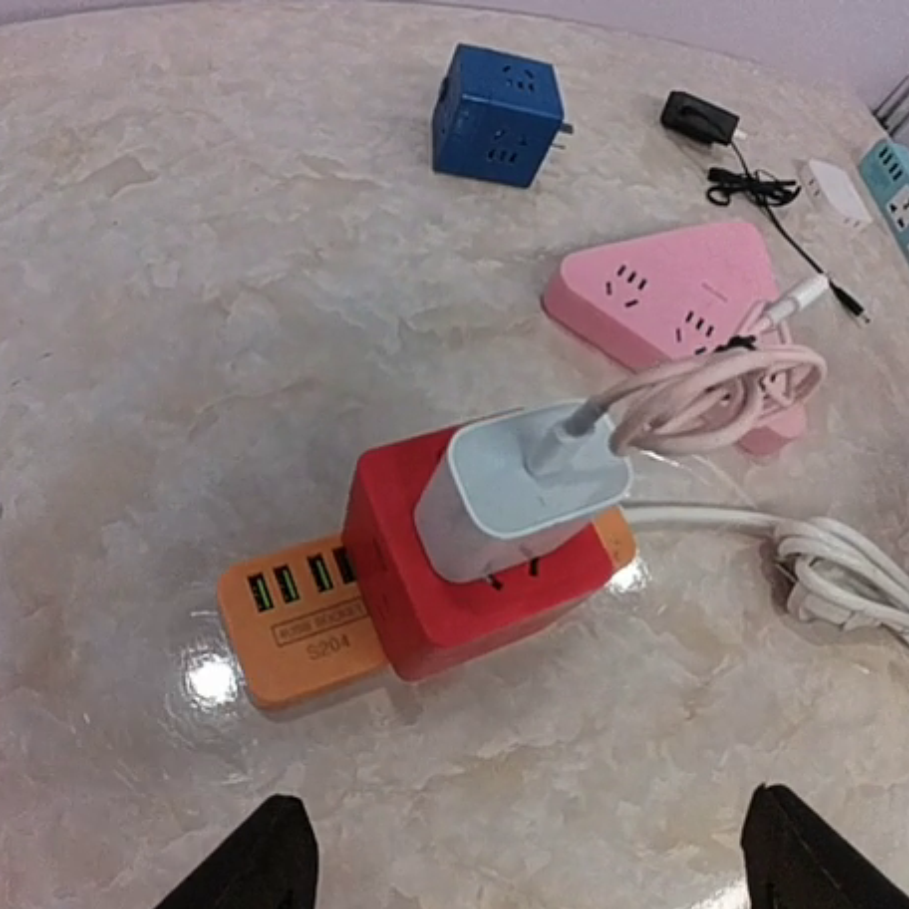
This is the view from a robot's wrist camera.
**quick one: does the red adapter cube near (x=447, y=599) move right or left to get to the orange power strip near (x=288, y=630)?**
Left.

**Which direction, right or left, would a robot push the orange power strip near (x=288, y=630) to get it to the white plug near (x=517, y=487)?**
Right.

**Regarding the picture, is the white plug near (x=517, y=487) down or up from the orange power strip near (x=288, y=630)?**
Up.

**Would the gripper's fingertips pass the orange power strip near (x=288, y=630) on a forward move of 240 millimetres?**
Yep.

